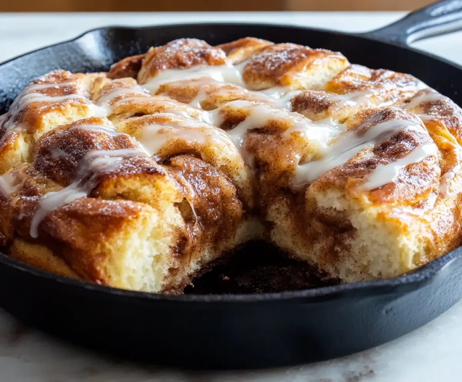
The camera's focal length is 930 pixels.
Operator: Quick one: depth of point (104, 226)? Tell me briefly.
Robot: In camera coordinates, point (104, 226) has a depth of 44.2 centimeters.
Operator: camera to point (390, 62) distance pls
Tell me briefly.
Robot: The camera depth at point (390, 62) is 67.1 centimeters.
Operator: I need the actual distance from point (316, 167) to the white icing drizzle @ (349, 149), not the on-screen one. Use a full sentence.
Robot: The actual distance between point (316, 167) and the white icing drizzle @ (349, 149) is close to 2.1 centimeters.
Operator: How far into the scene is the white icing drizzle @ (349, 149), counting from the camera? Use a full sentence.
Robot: The white icing drizzle @ (349, 149) appears at a camera distance of 49.9 centimeters.
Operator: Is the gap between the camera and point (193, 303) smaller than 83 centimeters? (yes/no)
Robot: yes
